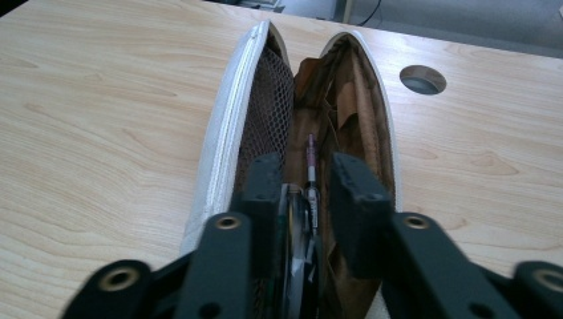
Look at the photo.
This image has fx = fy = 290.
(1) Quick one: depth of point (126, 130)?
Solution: I'd say 27 cm.
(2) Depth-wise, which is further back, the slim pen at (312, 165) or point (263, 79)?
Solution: The slim pen at (312, 165) is the more distant one.
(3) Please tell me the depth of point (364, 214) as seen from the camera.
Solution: Its depth is about 7 cm.
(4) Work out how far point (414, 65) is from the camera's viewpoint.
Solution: I'd estimate 33 cm.
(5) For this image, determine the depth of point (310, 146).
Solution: Roughly 25 cm.
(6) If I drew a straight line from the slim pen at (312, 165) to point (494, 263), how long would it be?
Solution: About 15 cm.
